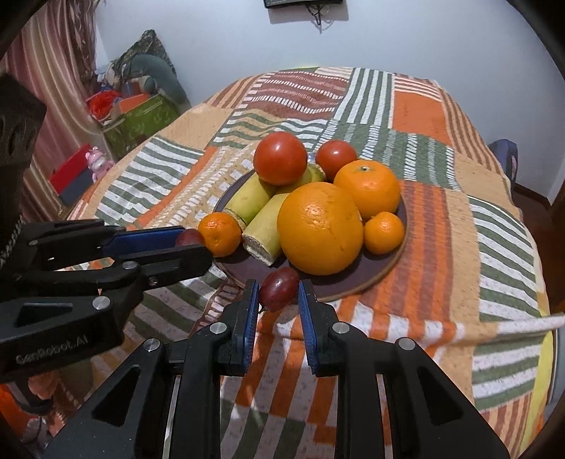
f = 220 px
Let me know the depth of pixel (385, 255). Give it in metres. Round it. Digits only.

0.16

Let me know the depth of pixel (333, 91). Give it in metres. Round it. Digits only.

0.38

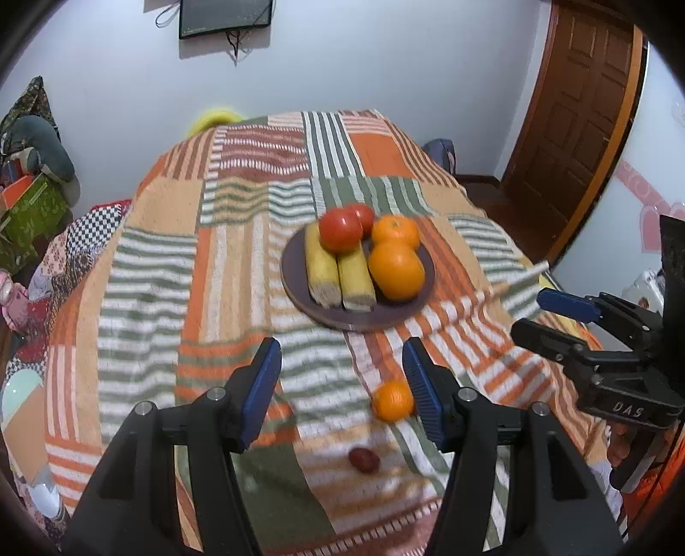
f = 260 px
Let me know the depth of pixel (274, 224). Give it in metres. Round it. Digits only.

0.36

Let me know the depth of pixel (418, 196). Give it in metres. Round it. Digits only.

0.49

